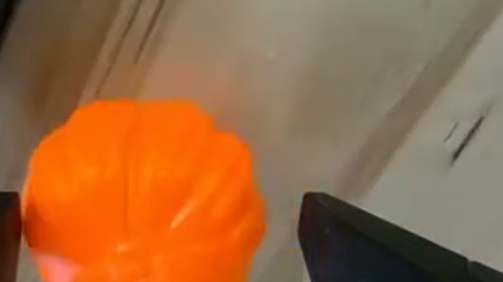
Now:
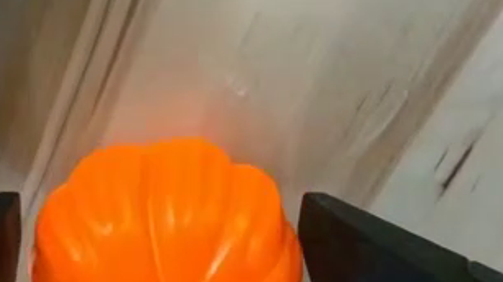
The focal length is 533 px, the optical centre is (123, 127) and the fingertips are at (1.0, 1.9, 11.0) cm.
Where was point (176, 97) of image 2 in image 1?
[207, 60]
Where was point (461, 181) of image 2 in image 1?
[470, 151]
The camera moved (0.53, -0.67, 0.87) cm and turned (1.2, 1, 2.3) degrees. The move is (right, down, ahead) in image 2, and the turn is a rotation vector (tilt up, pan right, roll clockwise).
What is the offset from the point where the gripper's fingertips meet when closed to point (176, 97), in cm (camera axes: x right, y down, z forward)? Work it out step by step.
In image 1: (207, 60)
Lens distortion: small
Without the rotation = (207, 60) rotated by (-1.2, -1, -2.3) degrees = (195, 68)
Parallax in y = 68 - 97 = -29 px
Pixels from centre = 68 - 127 = -59 px
Depth = (focal length * move down - pixels from centre * move ahead) / parallax = (533 * (-0.67) - (-59) * 0.87) / (-29) = (-357.11 - (-51.33)) / (-29) = -305.78 / (-29) = 10.5 cm
Right of the camera = (x - centre x) * depth / focal length = (176 - 123) * 10.5 / 533 = 1.0 cm
Down from the camera = (y - centre y) * depth / focal length = (97 - 127) * 10.5 / 533 = -0.6 cm
Offset = (right, down, depth) - fingertips = (1.0, -0.6, 10.5) - (1.0, 1.9, 11.0) = (0.0, -2.5, -0.5) cm
Between the fingers? no
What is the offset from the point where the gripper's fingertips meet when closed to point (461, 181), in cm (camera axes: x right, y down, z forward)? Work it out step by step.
In image 1: (470, 151)
Lens distortion: small
Without the rotation = (470, 151) rotated by (-1.2, -1, -2.3) degrees = (458, 148)
Parallax in y = 148 - 181 = -33 px
Pixels from centre = 148 - 127 = 21 px
Depth = (focal length * move down - pixels from centre * move ahead) / parallax = (533 * (-0.67) - 21 * 0.87) / (-33) = (-357.11 - 18.27) / (-33) = -375.38 / (-33) = 11.4 cm
Right of the camera = (x - centre x) * depth / focal length = (461 - 123) * 11.4 / 533 = 7.2 cm
Down from the camera = (y - centre y) * depth / focal length = (181 - 127) * 11.4 / 533 = 1.2 cm
Offset = (right, down, depth) - fingertips = (7.2, 1.2, 11.4) - (1.0, 1.9, 11.0) = (6.2, -0.7, 0.4) cm
Between the fingers? no
